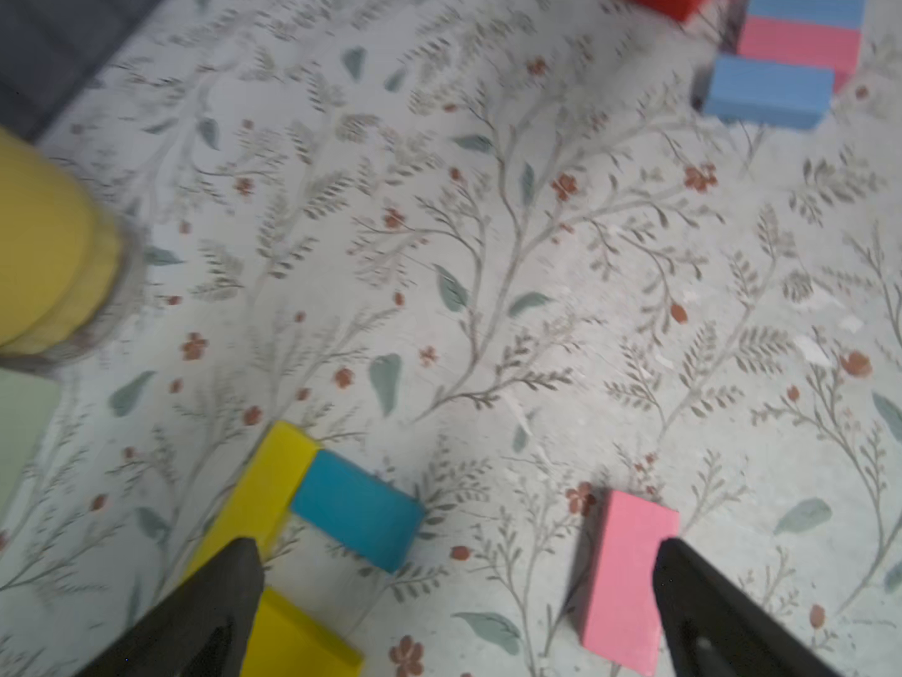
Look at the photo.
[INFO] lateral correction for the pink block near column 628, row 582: right
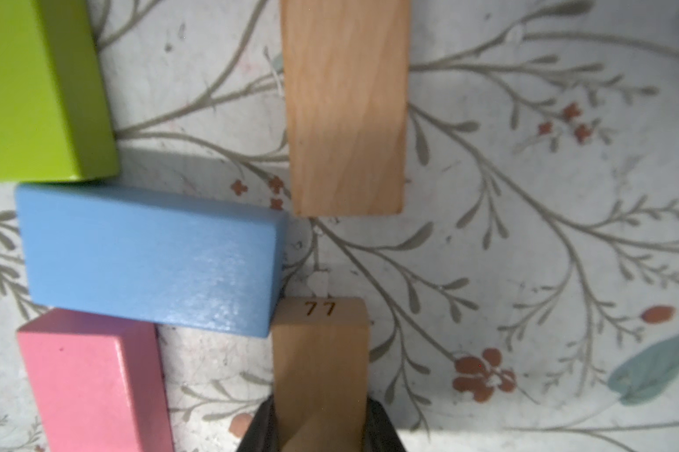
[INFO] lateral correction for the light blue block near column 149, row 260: left
